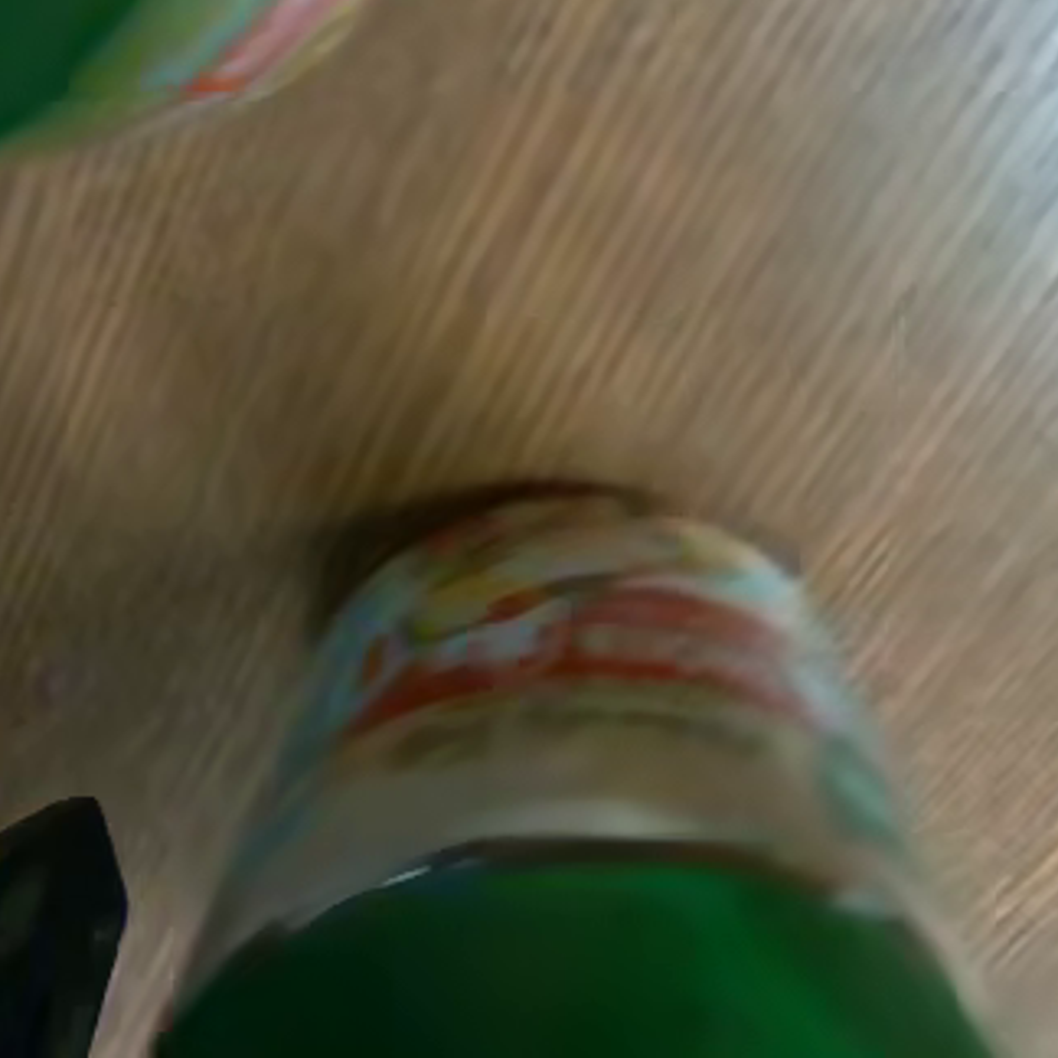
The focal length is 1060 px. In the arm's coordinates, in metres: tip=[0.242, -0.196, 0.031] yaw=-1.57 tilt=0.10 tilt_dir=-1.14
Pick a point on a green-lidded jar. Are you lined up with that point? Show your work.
Green-lidded jar: pixel (582, 703)
Going straight down, the gripper lands at: (657, 619)
Error right in the picture: about -0.008 m
Error up in the picture: about 0.019 m (measured parallel to the ground, though from here the point appears below the landing spot)
Picture right, in the arm's axes = (cos(yaw), sin(yaw)) = (cos(-1.57), sin(-1.57)) = (0.001, -1.000)
Picture up, in the arm's axes = (-sin(yaw), cos(yaw)) = (1.000, 0.001)
Move = error right * picture right + error up * picture up = -0.008 * (0.001, -1.000) + 0.019 * (1.000, 0.001) = (0.019, 0.008) m
New position = tip + move = (0.242, -0.196) + (0.019, 0.008) = (0.261, -0.188) m
Distance to move = sqrt(0.019^2 + 0.008^2) = 0.021 m
Lined up (within 0.02 m)? 0.021 >= 0.02, so no
